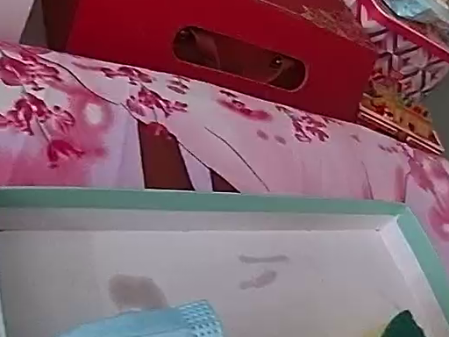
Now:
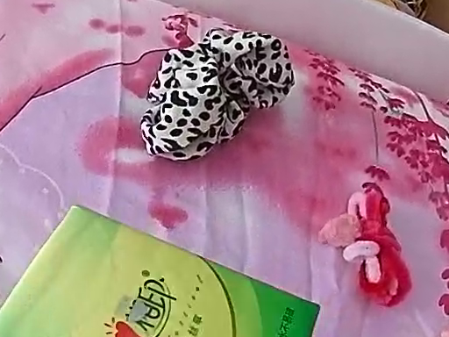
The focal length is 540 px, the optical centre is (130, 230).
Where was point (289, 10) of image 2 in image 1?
out of view
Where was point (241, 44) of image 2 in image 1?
out of view
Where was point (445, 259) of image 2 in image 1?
out of view
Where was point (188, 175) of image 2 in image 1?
out of view
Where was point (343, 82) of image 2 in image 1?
out of view
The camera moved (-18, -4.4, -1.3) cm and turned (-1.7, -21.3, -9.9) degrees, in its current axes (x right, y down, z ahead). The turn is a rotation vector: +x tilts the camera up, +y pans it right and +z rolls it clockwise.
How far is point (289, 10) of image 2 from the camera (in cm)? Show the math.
Same point in image 1: out of view, so can't triangulate
Estimated depth ≈ 34.1 cm
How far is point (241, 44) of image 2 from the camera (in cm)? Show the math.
Same point in image 1: out of view, so can't triangulate
Estimated depth ≈ 24.7 cm
